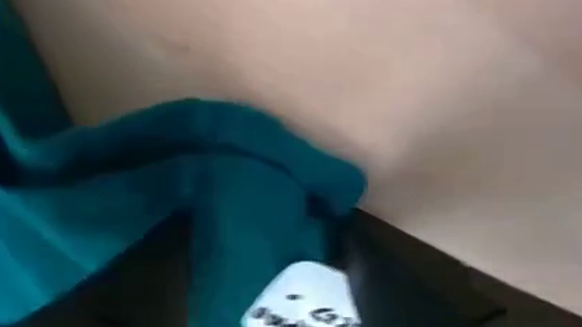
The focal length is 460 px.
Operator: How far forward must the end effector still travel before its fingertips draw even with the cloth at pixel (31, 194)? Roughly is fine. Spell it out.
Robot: Three centimetres
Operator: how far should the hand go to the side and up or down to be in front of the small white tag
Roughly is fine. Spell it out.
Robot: One centimetre right; three centimetres down
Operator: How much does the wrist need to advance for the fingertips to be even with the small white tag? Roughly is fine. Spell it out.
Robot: One centimetre
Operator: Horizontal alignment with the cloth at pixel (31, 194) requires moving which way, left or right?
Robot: Left
